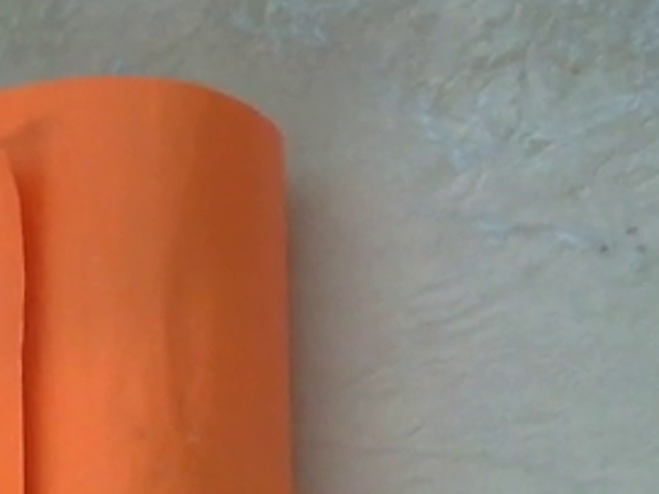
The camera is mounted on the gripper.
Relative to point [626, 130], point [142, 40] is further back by 45 millimeters.
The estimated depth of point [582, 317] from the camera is 204 millimeters.
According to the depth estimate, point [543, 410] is 204 millimeters from the camera.
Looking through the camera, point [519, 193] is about 211 millimeters away.
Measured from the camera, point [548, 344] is 205 millimeters away.
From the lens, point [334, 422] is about 220 millimeters away.
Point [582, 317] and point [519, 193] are 30 millimeters apart.
